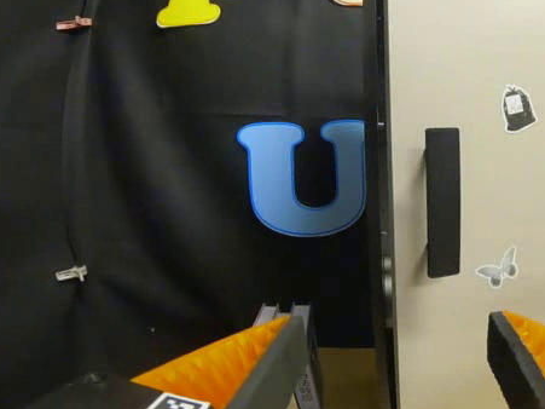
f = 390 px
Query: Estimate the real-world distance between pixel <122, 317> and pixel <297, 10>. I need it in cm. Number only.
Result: 105.4
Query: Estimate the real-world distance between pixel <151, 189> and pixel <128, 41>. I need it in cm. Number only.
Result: 43.3
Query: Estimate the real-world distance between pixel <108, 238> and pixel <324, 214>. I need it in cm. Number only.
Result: 58.6
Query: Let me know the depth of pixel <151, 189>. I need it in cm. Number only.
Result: 95.8
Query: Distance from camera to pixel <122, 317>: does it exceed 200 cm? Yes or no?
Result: no
